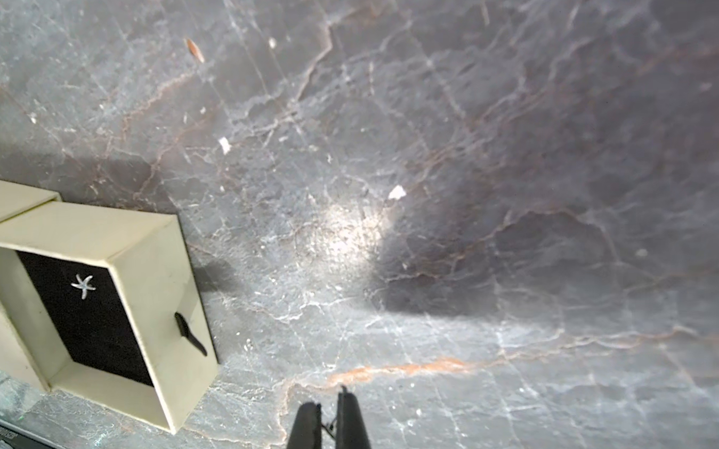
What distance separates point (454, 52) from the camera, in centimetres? about 7.8 centimetres
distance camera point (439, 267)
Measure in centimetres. about 10.1 centimetres
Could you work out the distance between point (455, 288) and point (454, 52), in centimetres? about 5.6 centimetres
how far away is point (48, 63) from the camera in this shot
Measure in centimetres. about 11.1 centimetres
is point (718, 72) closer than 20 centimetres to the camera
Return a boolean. true
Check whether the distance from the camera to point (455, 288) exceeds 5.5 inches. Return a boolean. false
